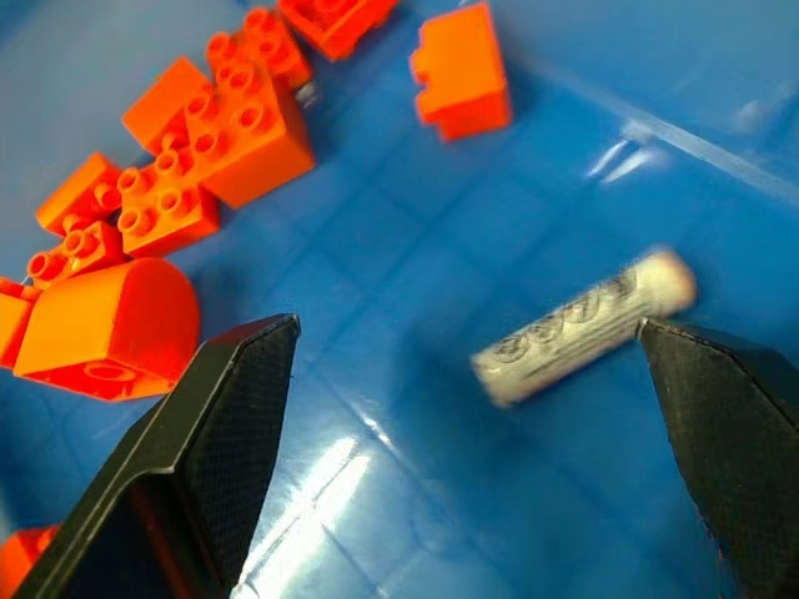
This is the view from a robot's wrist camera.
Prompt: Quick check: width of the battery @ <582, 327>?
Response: 0.5 in

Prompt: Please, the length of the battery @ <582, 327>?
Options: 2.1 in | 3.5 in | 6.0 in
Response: 2.1 in

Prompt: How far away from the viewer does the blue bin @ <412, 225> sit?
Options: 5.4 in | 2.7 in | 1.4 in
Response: 5.4 in

